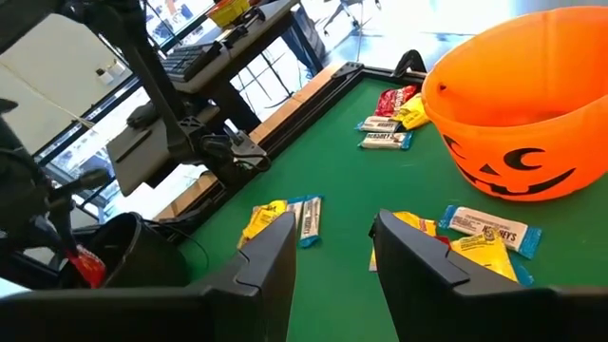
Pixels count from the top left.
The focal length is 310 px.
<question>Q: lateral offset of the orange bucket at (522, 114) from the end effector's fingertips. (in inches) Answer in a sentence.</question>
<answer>Measured left/right from the fingertips, the orange bucket at (522, 114) sits 10.1 inches to the right.</answer>
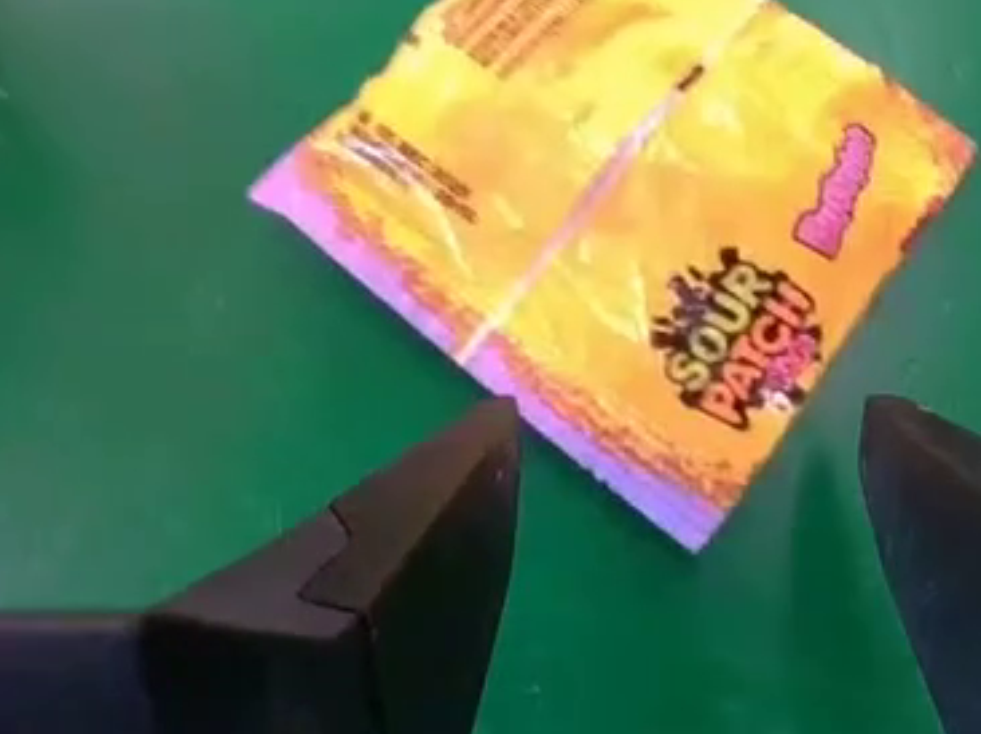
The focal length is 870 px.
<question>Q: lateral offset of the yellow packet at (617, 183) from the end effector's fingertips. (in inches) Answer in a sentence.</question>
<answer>Measured left/right from the fingertips, the yellow packet at (617, 183) sits 0.4 inches to the left.</answer>
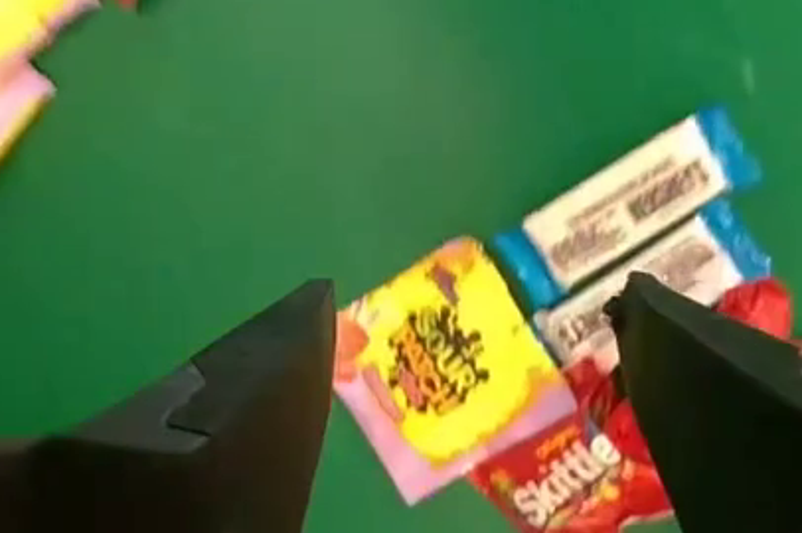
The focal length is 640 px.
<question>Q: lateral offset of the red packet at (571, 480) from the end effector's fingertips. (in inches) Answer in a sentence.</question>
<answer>Measured left/right from the fingertips, the red packet at (571, 480) sits 1.7 inches to the right.</answer>
